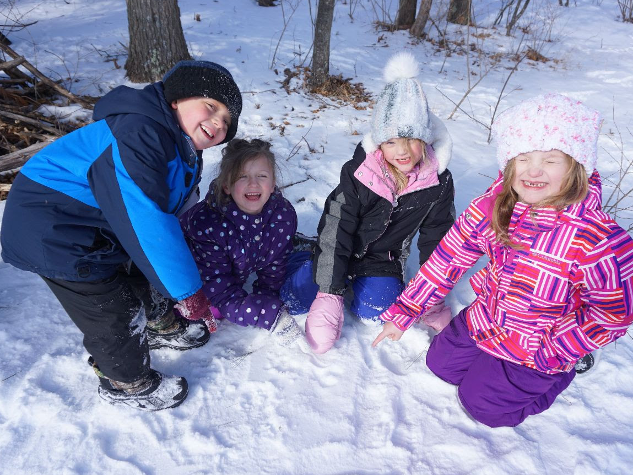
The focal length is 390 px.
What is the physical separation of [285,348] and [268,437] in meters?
0.47

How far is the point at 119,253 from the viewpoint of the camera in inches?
64.6

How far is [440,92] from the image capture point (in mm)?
4781

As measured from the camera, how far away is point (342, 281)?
215 cm

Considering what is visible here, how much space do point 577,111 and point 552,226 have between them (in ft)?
1.27

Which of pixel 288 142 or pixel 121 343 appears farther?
pixel 288 142

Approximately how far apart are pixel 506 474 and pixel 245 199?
5.55ft

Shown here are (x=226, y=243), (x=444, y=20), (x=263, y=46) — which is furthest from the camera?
(x=444, y=20)

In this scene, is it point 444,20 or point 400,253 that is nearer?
point 400,253

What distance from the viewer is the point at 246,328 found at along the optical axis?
2.20m

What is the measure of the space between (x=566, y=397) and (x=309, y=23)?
22.5 ft

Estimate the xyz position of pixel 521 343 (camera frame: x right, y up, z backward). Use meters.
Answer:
(0.86, -0.44, -1.62)

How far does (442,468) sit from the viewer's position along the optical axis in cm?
160

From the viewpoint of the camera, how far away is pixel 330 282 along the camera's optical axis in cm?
213

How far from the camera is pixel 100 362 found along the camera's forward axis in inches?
65.3

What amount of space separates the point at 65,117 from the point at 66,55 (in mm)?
1834

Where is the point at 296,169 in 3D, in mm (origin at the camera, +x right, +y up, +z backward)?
(-178, 590, -3375)

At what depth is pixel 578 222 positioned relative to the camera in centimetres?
133

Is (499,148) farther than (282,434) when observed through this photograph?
No

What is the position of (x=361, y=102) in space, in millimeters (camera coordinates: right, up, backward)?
(539, 1618, -4661)

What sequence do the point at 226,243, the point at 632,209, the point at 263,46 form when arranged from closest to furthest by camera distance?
the point at 226,243 < the point at 632,209 < the point at 263,46

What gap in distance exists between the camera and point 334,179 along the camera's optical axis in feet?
10.7

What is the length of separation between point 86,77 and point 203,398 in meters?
4.18
